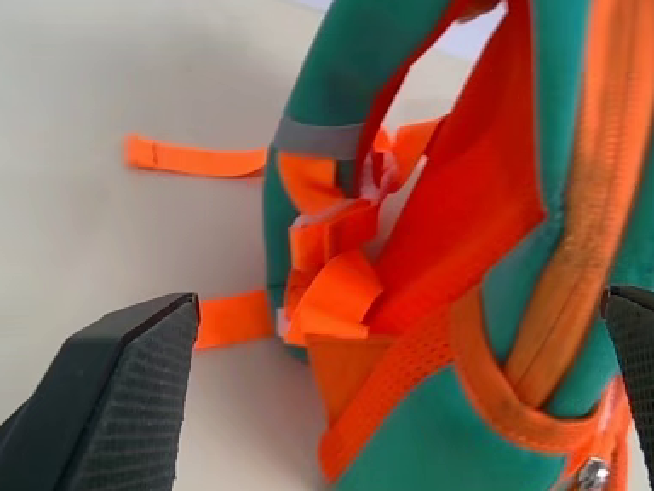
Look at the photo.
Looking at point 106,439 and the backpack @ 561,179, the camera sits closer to point 106,439.
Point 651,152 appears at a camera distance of 0.14 m.
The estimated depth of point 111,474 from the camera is 0.07 m.
